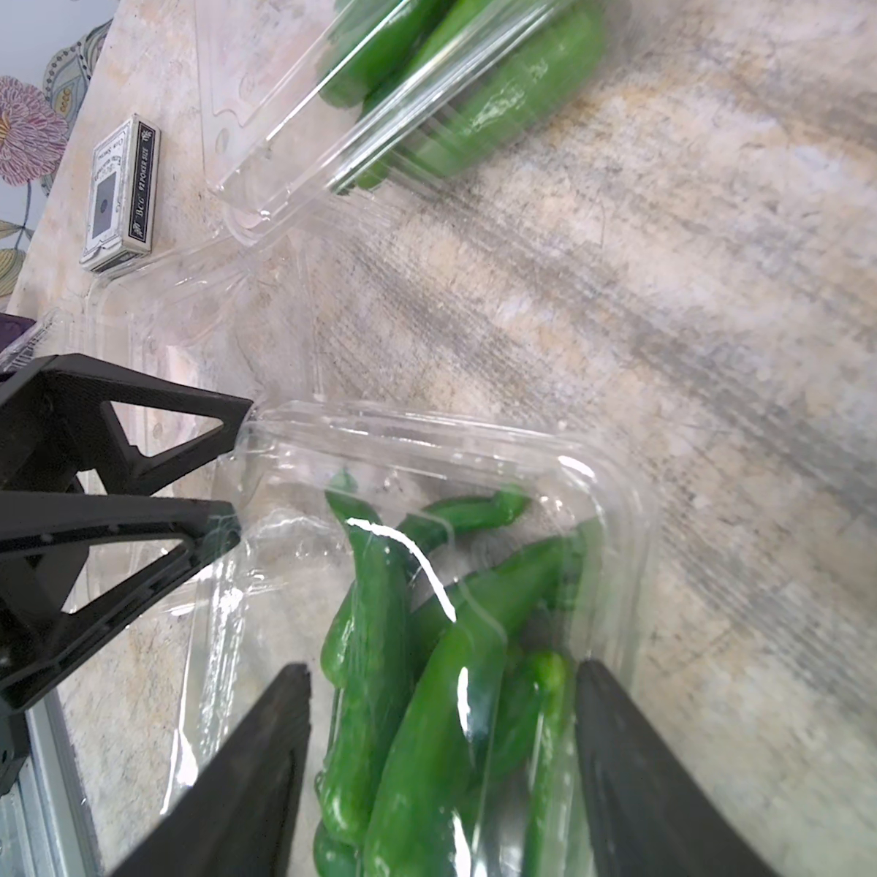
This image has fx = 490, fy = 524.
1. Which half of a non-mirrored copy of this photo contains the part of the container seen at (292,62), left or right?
left
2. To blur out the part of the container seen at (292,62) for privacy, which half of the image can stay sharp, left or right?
right
